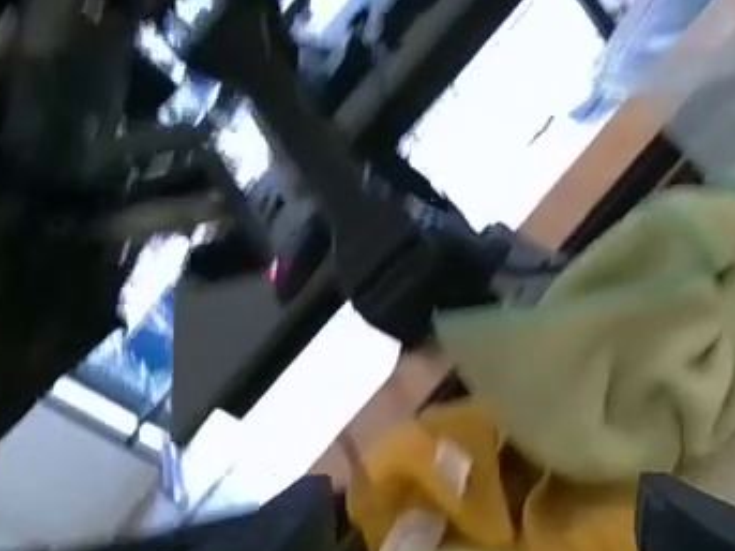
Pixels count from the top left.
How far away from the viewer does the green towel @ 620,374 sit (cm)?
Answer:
36.4
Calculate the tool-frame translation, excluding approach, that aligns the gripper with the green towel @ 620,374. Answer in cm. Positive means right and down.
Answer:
9.0, 6.9
